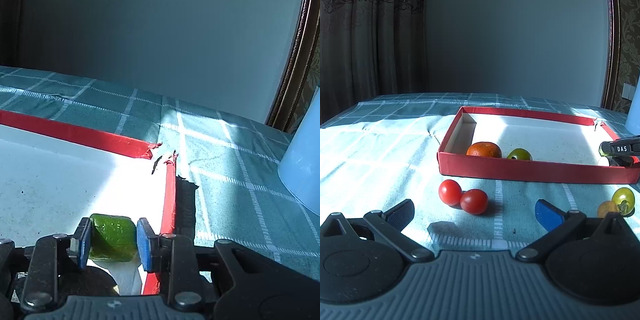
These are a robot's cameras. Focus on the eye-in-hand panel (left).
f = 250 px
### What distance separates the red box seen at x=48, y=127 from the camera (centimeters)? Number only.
24.7

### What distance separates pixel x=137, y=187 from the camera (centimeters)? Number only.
24.2

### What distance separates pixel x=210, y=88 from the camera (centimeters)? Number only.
97.7

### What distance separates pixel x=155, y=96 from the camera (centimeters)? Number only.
53.0

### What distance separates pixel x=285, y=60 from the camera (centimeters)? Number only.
78.4

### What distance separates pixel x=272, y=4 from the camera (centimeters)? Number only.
75.5

